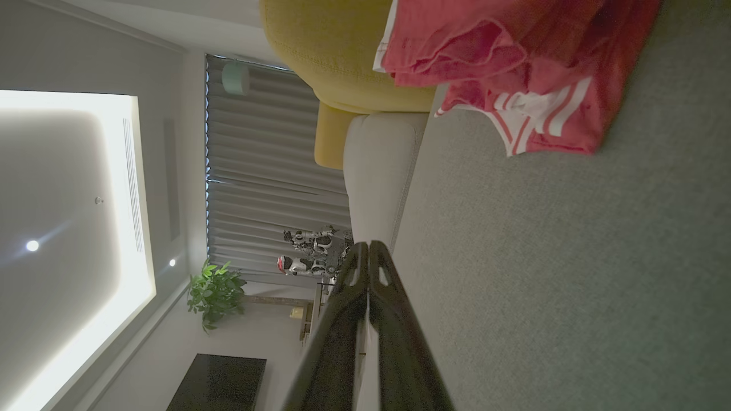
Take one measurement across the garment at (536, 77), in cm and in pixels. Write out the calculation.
Physical size ≈ 12.6 cm
Edges: (394, 77), (626, 77)
Size in pixels = 626 − 394 = 232 px
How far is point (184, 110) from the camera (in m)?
3.418
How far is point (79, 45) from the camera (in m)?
1.911
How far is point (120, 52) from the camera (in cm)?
231.2
